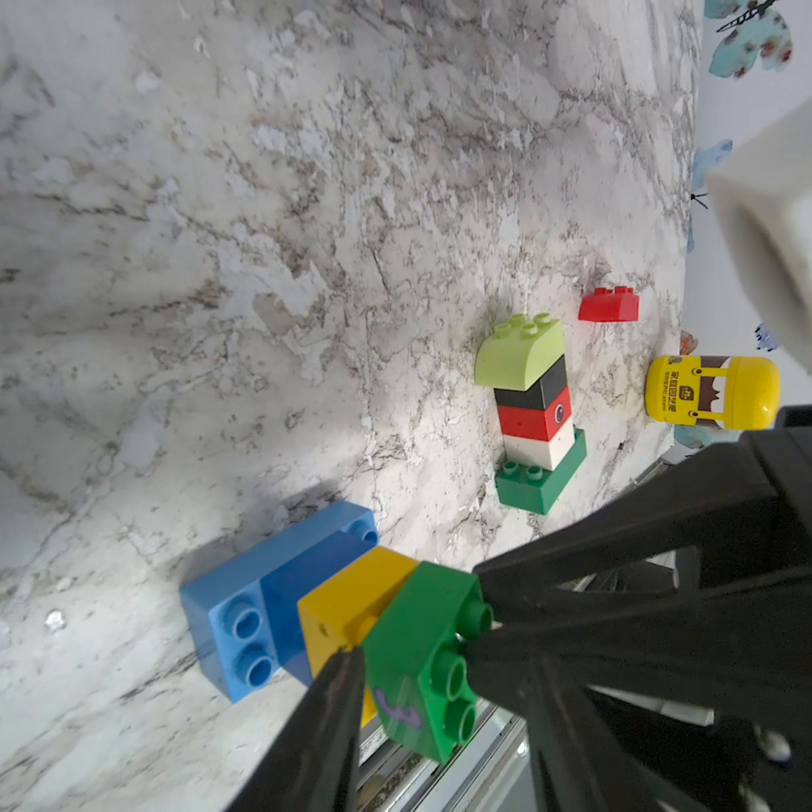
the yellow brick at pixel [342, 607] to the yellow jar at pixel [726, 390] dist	47.3 cm
